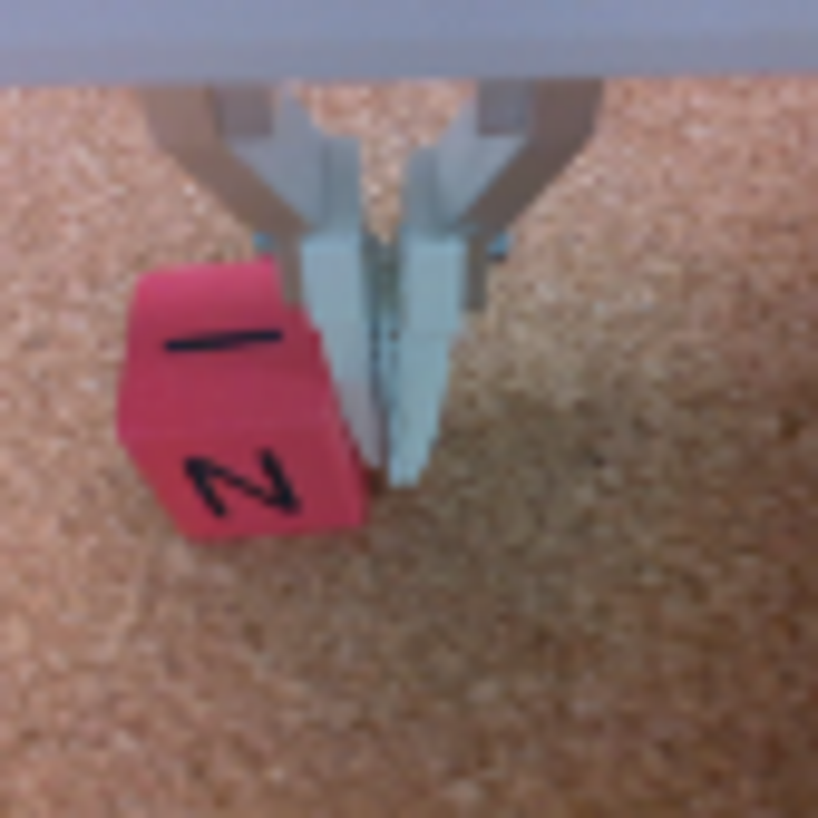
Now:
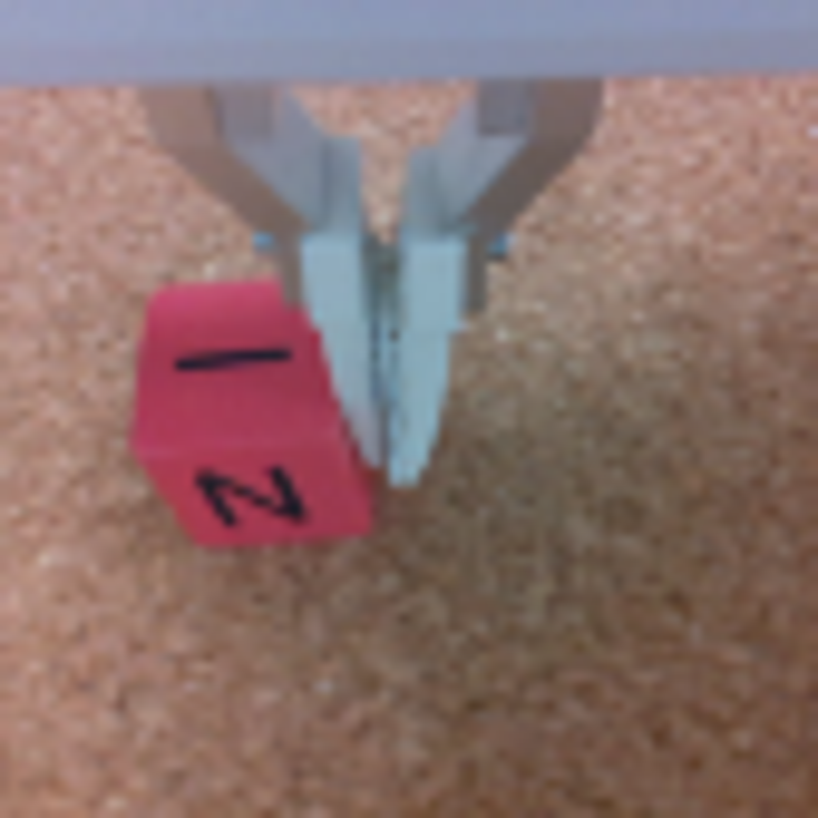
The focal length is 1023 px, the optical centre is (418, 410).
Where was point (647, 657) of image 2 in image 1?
[211, 689]
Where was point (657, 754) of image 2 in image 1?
[195, 789]
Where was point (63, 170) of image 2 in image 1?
out of view
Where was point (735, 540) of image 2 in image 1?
[324, 572]
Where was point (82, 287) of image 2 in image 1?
out of view
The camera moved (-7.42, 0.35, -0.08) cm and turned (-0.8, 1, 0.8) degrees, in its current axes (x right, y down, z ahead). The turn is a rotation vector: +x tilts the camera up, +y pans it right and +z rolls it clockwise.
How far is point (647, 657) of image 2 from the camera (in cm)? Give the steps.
Same point in image 1: (211, 689)
Lens distortion: small
Corrected for the turn = (211, 689) rotated by (0.8, -1, -0.8) degrees = (197, 678)
Parallax in x = 197 - 647 = -450 px
Pixels from centre = 197 - 418 = -221 px
Depth = (focal length · move right - pixels from centre · move ahead) / parallax = (1023 · (-7.42) - (-221) · (-0.08)) / (-450) = (-7590.66 - 17.68) / (-450) = -7608.34 / (-450) = 16.9 cm
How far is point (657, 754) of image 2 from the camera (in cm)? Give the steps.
Same point in image 1: (195, 789)
Lens distortion: small
Corrected for the turn = (195, 789) rotated by (0.8, -1, -0.8) degrees = (183, 777)
Parallax in x = 183 - 657 = -474 px
Pixels from centre = 183 - 418 = -235 px
Depth = (focal length · move right - pixels from centre · move ahead) / parallax = (1023 · (-7.42) - (-235) · (-0.08)) / (-474) = (-7590.66 - 18.8) / (-474) = -7609.46 / (-474) = 16.1 cm
